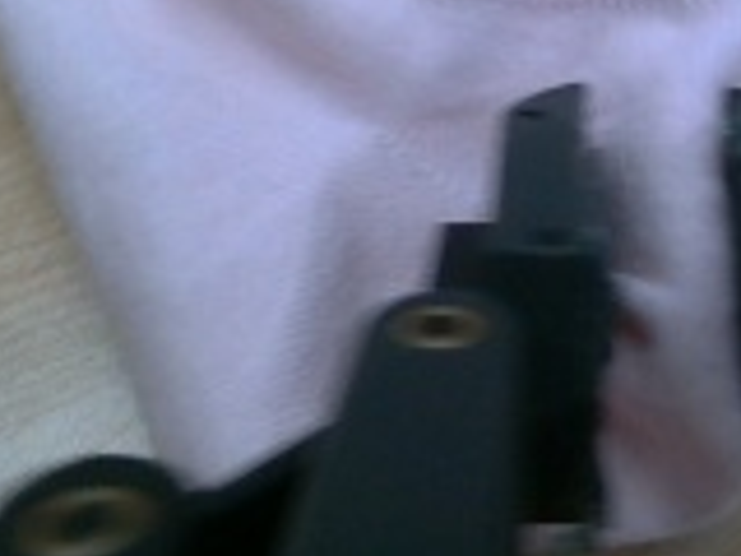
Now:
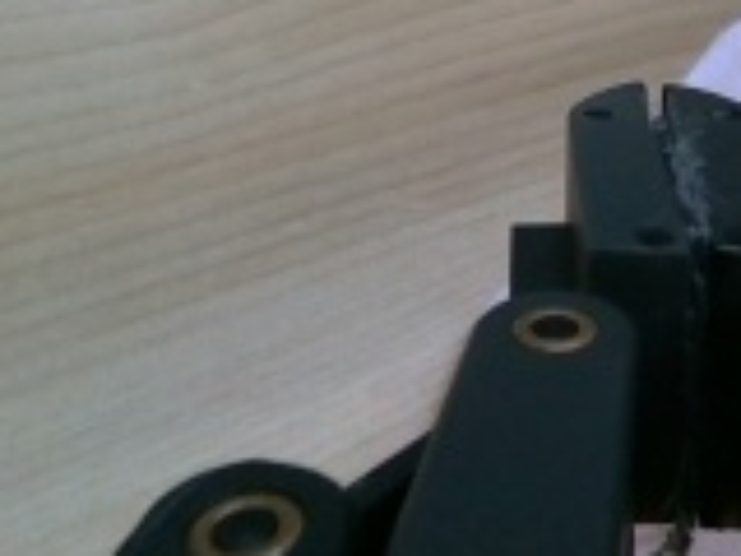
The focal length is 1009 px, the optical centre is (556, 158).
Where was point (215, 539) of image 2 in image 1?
on the gripper
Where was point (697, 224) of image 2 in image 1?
on the gripper
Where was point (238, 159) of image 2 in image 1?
out of view
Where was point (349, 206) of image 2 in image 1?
out of view
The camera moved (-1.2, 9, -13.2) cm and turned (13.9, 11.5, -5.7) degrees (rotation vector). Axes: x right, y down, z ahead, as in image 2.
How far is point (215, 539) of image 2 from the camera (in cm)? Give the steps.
In image 1: it moves with the camera, so can't triangulate
Depth by eye ~ 5.9 cm
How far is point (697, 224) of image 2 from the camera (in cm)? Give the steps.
In image 1: it moves with the camera, so can't triangulate
Depth by eye ~ 8.6 cm
